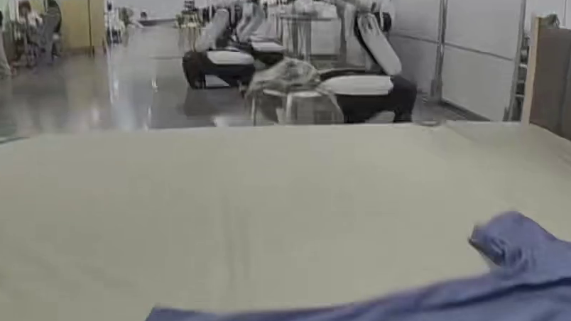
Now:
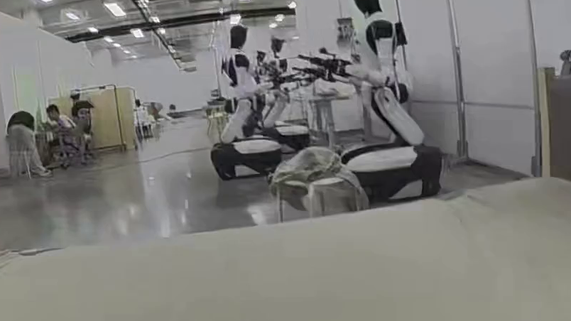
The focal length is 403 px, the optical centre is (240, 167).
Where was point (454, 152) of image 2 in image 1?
[428, 91]
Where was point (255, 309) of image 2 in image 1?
[239, 204]
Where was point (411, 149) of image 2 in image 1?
[388, 79]
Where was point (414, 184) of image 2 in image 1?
[386, 113]
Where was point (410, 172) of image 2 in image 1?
[384, 101]
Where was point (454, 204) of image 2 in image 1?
[434, 131]
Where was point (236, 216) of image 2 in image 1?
[203, 124]
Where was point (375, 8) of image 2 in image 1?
out of view
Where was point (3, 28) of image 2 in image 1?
out of view
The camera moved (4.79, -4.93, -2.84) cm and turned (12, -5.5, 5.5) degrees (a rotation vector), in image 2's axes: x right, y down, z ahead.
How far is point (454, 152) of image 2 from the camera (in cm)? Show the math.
Same point in image 1: (428, 91)
Lens distortion: too large to triangulate
Depth by eye ~ 355.7 cm
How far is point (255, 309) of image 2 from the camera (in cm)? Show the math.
Same point in image 1: (239, 204)
Lens distortion: too large to triangulate
Depth by eye ~ 66.6 cm
